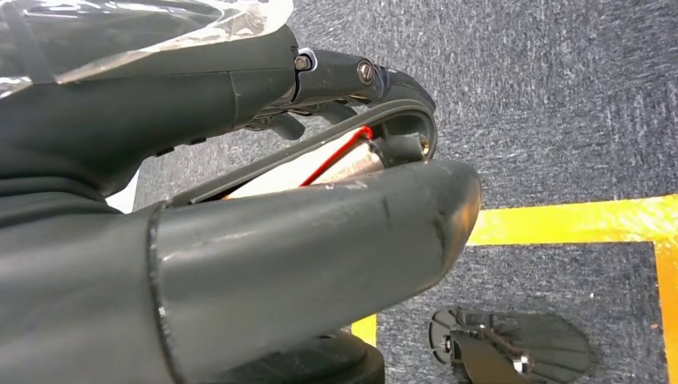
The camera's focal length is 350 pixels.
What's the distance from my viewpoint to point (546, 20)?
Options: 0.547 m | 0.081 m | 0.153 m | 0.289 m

0.547 m

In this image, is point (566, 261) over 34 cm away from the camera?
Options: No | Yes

Yes

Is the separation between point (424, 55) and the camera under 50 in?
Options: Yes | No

Yes

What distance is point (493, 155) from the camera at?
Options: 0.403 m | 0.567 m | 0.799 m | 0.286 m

0.567 m

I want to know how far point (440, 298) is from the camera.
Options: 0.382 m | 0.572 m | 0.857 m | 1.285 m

0.572 m

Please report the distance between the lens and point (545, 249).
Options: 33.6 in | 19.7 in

19.7 in

